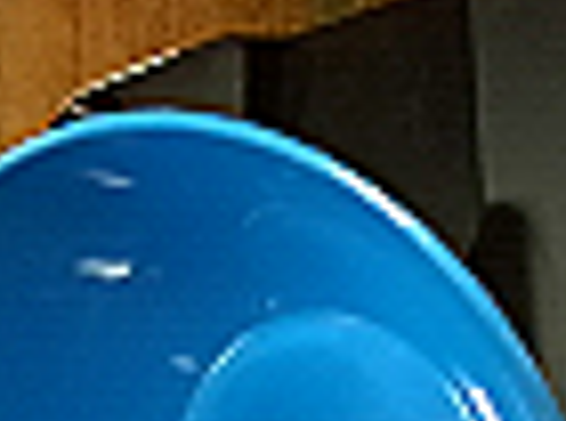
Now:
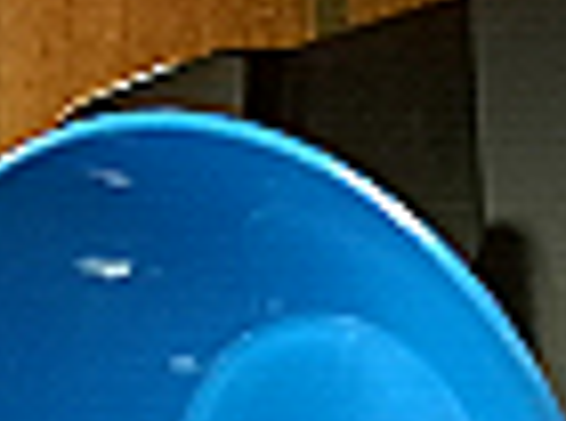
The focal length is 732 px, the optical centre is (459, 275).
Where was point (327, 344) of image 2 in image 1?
moved
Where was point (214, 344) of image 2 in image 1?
moved
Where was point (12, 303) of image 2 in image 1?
on the gripper
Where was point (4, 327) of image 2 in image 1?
on the gripper
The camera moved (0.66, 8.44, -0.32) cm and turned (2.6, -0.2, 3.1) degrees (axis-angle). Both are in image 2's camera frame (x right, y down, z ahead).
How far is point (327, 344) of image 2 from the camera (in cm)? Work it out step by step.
Match in image 1: it moved, so can't triangulate
Depth by eye: about 17.4 cm
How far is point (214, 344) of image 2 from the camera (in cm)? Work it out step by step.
Match in image 1: it moved, so can't triangulate
Depth by eye: about 18.4 cm
